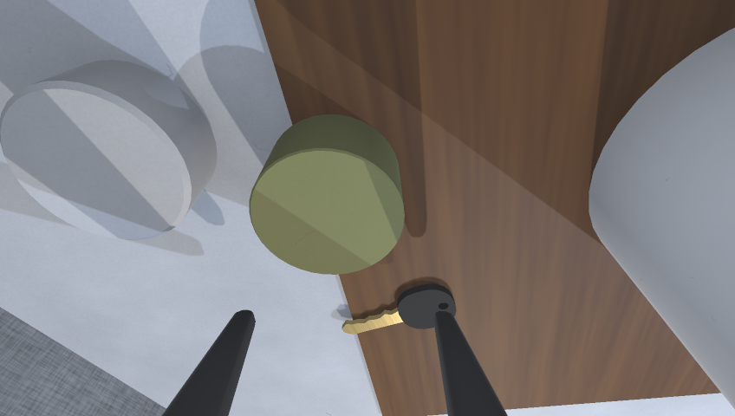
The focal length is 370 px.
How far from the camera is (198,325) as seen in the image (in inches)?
6.46

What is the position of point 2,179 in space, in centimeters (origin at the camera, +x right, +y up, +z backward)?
(-12.1, 0.9, -12.3)

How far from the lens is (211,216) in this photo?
0.427ft

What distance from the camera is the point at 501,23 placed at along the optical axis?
0.092m

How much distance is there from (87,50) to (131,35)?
0.014 m

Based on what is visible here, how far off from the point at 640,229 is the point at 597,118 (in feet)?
0.109

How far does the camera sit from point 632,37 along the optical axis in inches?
3.68

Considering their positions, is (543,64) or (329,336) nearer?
(543,64)

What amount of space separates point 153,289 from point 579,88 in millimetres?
167

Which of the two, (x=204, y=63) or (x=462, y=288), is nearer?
(x=204, y=63)

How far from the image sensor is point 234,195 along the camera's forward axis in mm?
125

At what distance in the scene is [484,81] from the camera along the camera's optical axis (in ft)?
0.328

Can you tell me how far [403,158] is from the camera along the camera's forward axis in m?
0.113

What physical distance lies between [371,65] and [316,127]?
0.072 ft

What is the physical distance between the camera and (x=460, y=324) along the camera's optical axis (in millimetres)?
157

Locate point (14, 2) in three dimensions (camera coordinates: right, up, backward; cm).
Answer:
(-8.9, 5.2, -9.3)
